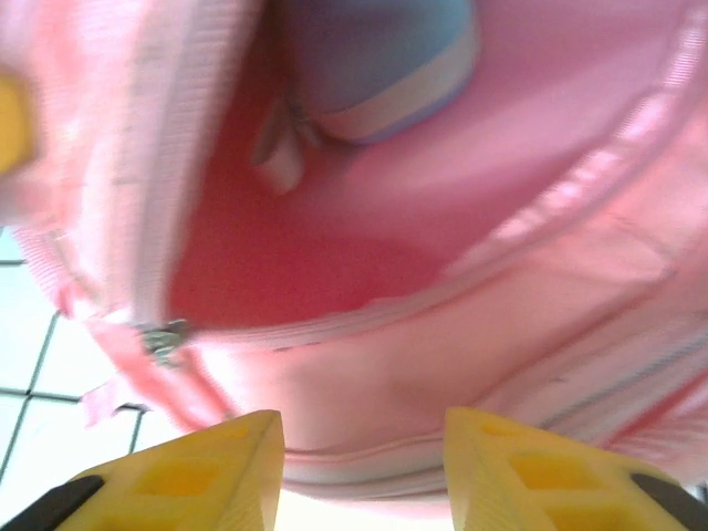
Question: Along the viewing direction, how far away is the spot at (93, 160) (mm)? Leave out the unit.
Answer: 88

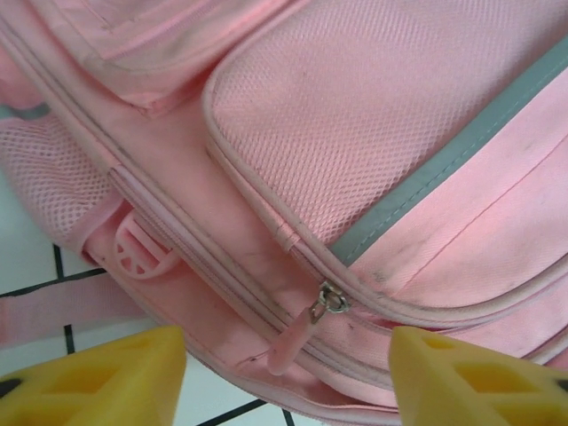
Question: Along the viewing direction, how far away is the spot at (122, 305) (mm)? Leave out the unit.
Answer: 201

